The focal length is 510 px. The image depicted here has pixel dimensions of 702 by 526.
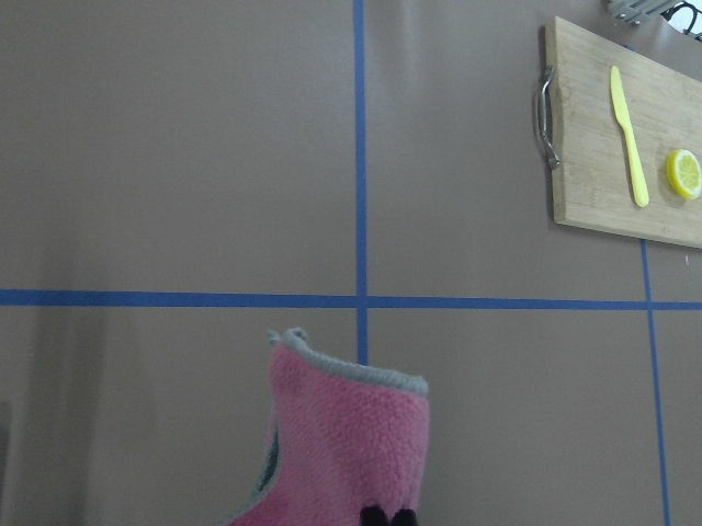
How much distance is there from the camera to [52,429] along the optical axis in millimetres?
311

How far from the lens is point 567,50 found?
574 millimetres

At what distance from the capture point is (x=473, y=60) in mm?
525

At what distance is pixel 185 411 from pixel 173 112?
0.21m

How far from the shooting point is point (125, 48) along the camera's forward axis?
0.36 meters

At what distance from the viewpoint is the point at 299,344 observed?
0.17 meters

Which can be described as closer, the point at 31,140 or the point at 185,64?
the point at 31,140

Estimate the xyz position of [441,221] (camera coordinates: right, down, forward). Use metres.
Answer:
(0.084, -0.041, 0.478)

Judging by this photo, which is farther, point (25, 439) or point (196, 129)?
point (196, 129)

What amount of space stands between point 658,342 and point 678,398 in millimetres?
74

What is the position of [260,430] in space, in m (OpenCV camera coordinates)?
(-0.066, 0.120, 0.372)

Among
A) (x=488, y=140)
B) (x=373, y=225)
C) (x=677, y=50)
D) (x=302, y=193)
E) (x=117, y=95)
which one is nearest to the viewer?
(x=117, y=95)

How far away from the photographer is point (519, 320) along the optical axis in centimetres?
50.9

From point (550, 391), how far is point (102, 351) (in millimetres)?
413

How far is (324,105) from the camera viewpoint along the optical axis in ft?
1.42

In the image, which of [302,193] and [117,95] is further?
[302,193]

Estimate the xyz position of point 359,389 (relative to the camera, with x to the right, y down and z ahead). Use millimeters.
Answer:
(2, 36, 147)

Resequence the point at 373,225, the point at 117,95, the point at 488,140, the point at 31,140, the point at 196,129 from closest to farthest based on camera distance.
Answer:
the point at 31,140 → the point at 117,95 → the point at 196,129 → the point at 373,225 → the point at 488,140

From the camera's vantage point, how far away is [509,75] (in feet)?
1.80

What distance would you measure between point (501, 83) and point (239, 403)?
1.365 feet

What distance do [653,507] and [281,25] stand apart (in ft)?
2.08

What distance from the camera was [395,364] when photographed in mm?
434

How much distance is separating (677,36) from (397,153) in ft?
1.81
